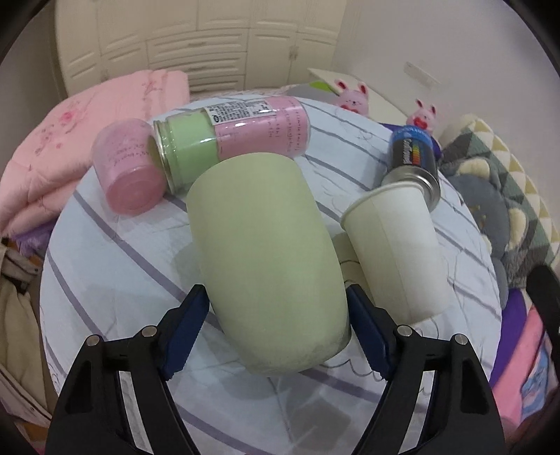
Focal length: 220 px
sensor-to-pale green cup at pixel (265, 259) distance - 8.9 centimetres
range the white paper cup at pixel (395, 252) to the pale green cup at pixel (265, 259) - 8.2 centimetres
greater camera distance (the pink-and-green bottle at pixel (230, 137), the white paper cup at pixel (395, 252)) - The pink-and-green bottle
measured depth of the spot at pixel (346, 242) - 17.4 centimetres
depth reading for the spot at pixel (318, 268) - 9.3 centimetres
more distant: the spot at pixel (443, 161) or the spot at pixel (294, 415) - The spot at pixel (443, 161)
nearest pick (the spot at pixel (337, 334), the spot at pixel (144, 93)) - The spot at pixel (337, 334)
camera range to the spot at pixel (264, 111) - 16.0 centimetres
